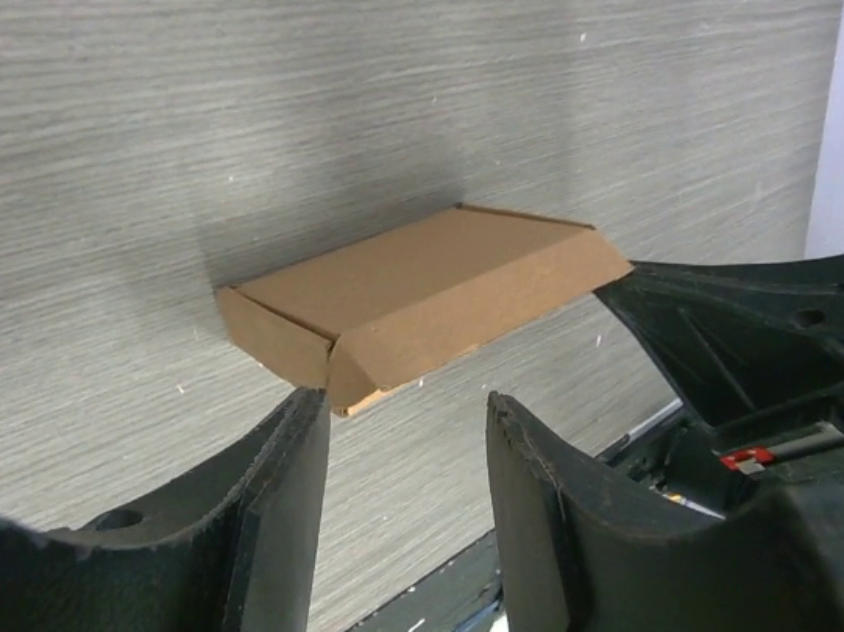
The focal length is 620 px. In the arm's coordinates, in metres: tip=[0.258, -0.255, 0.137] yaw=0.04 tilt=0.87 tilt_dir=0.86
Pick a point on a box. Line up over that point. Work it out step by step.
Box: pixel (353, 322)
Spot straight below the gripper: (209, 300)
Error right in the image ≈ 0.017 m
Error up in the image ≈ 0.005 m (measured parallel to the ground, though from here the point appears below the landing spot)
Image right, in the arm's axes = (cos(yaw), sin(yaw)) = (cos(0.04), sin(0.04)) = (0.999, 0.040)
Image up, in the arm's axes = (-sin(yaw), cos(yaw)) = (-0.040, 0.999)
Move = error right * image right + error up * image up = 0.017 * (0.999, 0.040) + 0.005 * (-0.040, 0.999) = (0.017, 0.006) m
New position = tip + move = (0.258, -0.255) + (0.017, 0.006) = (0.275, -0.249) m
Distance to move = sqrt(0.017^2 + 0.006^2) = 0.018 m
Lined up before moving (within 0.02 m)? 0.018 < 0.02, so yes
